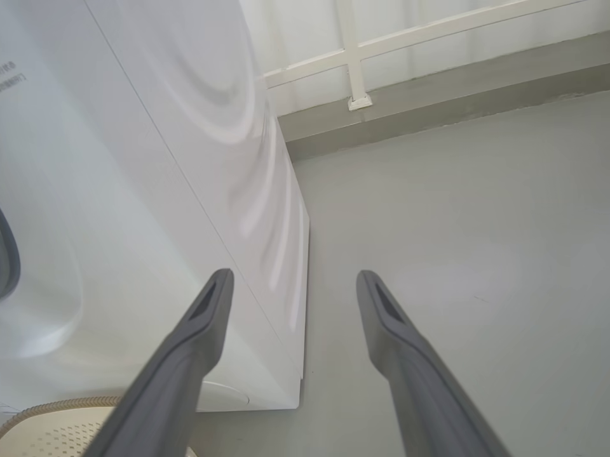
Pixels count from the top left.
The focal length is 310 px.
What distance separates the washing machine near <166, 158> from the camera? roughly 22.5 centimeters
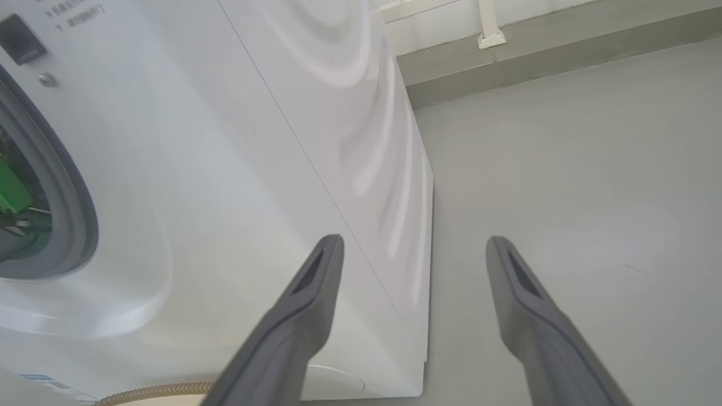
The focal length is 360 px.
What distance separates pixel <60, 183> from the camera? roughly 27.9 centimeters
